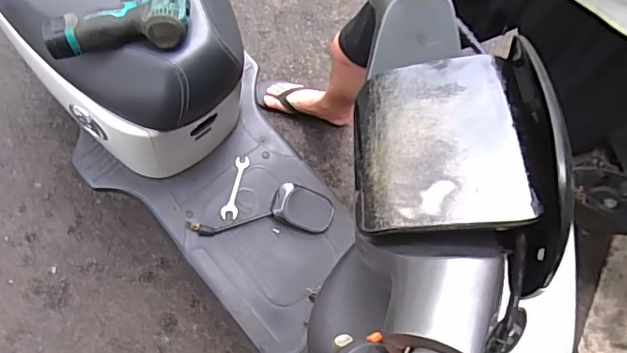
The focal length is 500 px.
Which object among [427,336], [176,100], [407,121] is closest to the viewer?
[427,336]

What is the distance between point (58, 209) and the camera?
1262 mm

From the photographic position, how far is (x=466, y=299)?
294mm

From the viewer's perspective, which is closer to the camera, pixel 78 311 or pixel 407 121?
pixel 407 121

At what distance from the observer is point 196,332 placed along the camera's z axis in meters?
1.230

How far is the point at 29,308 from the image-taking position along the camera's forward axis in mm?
1174

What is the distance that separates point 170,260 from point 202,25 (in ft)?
2.409

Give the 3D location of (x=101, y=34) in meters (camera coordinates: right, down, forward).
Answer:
(-0.291, -0.194, 0.661)

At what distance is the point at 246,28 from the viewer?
1.527 meters

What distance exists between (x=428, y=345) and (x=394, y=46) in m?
0.274

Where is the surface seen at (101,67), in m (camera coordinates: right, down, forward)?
(-0.310, -0.159, 0.703)

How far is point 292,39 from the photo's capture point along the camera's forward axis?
1.539 meters

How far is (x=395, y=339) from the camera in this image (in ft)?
0.946

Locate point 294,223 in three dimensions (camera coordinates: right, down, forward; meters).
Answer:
(-0.044, 0.096, 1.032)

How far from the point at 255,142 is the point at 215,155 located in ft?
0.292

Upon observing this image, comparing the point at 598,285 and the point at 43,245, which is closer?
the point at 43,245

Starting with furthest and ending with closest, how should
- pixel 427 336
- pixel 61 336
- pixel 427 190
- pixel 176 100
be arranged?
pixel 61 336 → pixel 176 100 → pixel 427 190 → pixel 427 336

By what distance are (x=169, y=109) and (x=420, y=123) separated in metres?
0.445

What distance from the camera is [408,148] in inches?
15.86

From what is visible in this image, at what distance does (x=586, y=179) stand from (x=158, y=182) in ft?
3.146

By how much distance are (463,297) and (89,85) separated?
63.4 centimetres

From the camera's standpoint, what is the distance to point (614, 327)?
1372 mm

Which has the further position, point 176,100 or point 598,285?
point 598,285
